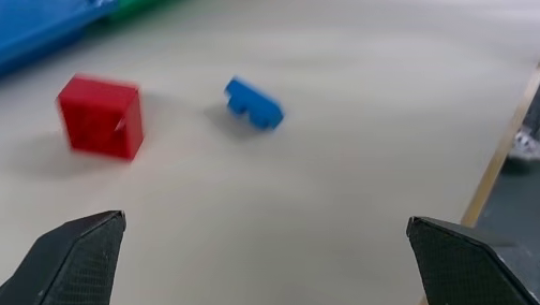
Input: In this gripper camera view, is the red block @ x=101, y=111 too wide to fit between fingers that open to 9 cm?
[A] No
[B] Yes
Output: [A] No
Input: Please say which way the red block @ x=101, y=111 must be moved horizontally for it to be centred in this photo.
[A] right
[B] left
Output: [A] right
